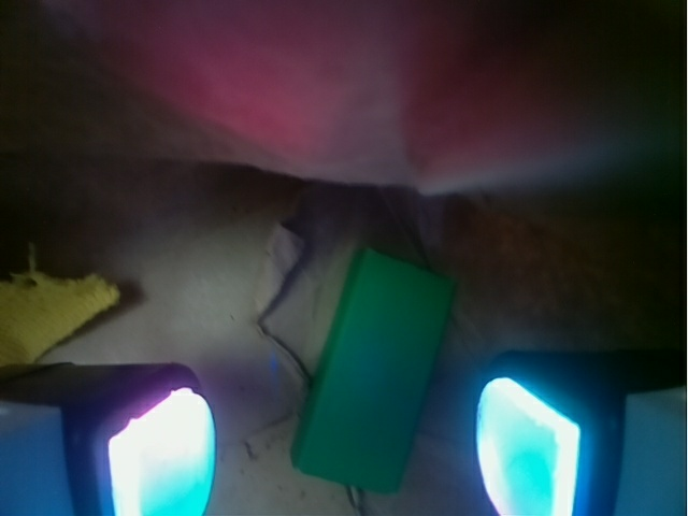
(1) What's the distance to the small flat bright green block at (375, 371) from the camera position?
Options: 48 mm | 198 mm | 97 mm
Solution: 97 mm
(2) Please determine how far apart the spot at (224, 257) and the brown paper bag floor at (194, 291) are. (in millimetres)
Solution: 14 mm
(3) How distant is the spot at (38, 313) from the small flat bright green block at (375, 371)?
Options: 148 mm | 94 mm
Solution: 94 mm
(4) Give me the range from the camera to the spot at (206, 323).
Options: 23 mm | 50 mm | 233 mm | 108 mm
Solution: 108 mm
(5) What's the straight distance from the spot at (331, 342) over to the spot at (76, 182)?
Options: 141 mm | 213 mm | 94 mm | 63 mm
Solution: 94 mm
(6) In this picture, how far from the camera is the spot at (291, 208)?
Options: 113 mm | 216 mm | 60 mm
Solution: 113 mm
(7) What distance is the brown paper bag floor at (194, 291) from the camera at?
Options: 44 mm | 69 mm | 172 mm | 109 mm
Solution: 109 mm
